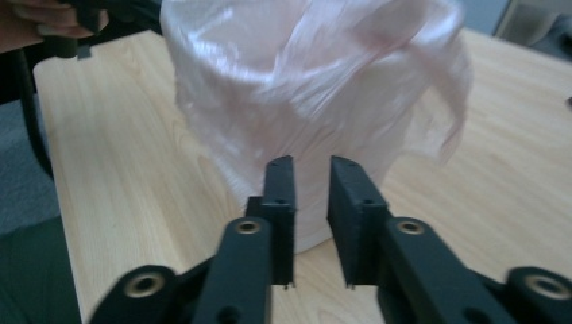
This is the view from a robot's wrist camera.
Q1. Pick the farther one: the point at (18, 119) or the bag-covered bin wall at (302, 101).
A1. The farther one is the point at (18, 119).

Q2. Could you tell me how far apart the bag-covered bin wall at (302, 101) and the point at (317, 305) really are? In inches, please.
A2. Best guess: 5.9 inches.

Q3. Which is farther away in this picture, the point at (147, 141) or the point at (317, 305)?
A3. The point at (147, 141) is farther.

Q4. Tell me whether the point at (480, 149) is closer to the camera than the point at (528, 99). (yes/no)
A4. yes

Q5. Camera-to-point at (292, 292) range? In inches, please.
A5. Estimated at 8.0 inches.

